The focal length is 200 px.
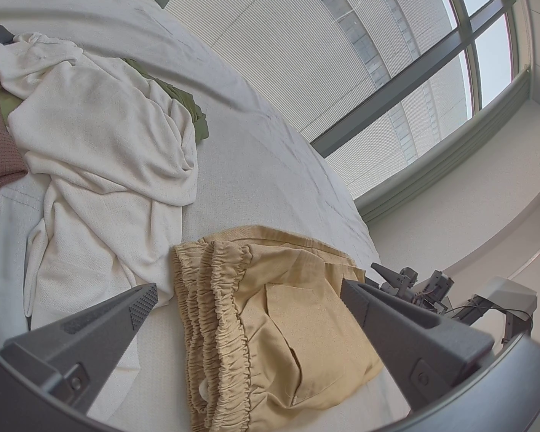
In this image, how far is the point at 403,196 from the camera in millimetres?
1772

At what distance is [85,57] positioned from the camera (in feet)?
0.366

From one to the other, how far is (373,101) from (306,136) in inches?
22.03

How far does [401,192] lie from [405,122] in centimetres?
71.0

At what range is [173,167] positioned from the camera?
0.153 metres

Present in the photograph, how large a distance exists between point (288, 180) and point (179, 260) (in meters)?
0.392

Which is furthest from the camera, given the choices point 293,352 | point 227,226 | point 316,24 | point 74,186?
point 316,24

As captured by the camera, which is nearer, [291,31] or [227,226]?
[227,226]

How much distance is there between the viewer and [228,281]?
137 mm

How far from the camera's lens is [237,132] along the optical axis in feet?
1.305

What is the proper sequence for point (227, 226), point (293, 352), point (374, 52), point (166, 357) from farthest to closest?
point (374, 52) → point (227, 226) → point (293, 352) → point (166, 357)

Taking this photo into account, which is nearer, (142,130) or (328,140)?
(142,130)

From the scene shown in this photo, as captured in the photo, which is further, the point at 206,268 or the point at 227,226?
the point at 227,226

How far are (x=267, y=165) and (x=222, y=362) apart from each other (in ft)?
1.254

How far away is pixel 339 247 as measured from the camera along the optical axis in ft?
1.818

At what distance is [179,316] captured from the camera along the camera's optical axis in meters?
0.145

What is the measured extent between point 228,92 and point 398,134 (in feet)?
4.877

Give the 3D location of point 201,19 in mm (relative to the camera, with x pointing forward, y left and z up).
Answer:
(651, 319, 980)

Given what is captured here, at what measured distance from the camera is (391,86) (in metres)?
1.105

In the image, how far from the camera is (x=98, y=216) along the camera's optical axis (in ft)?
0.303

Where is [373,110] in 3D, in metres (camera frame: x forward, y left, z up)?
(1.178, -0.740, 0.703)

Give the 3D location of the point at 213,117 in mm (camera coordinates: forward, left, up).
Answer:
(345, 110, 193)

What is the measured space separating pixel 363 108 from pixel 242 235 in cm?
146.6
